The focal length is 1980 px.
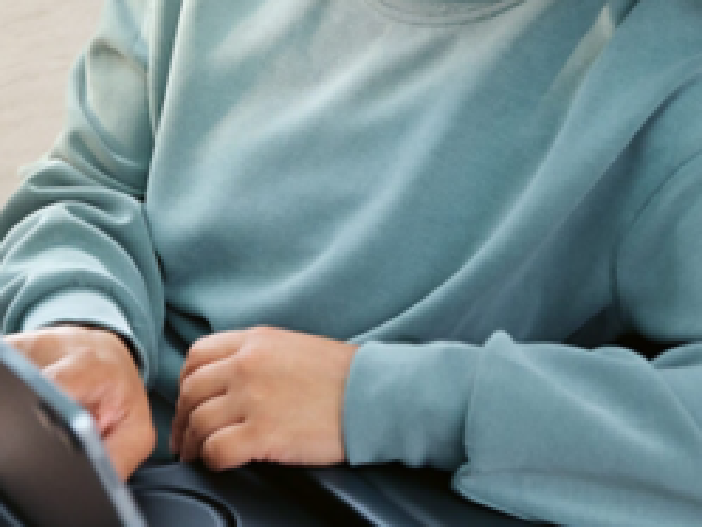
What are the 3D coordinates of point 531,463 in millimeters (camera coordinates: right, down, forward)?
(101, 112, 1116)

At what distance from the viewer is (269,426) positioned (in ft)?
3.80

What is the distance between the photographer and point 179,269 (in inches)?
55.2

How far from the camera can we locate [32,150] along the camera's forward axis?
10.7 ft

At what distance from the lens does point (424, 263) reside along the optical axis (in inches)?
50.8

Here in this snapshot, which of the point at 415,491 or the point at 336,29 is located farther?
the point at 336,29

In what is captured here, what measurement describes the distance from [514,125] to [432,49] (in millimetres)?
89

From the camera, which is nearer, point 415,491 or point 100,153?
point 415,491

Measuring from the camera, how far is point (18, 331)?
1.32 metres

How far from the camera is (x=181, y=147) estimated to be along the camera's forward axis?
142cm

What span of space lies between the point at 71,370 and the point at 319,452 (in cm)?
16

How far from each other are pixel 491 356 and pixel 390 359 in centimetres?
6

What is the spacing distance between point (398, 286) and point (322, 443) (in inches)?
6.5

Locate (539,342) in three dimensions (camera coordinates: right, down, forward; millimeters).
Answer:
(121, 50, 1269)

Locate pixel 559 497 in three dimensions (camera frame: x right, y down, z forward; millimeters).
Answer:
(117, 131, 1116)

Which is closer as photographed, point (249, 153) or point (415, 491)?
point (415, 491)

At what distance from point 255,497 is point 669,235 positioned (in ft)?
0.95

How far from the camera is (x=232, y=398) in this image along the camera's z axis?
1.17 metres

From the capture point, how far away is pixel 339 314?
1.31m

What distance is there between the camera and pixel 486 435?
1.12 meters

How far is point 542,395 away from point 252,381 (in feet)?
0.57
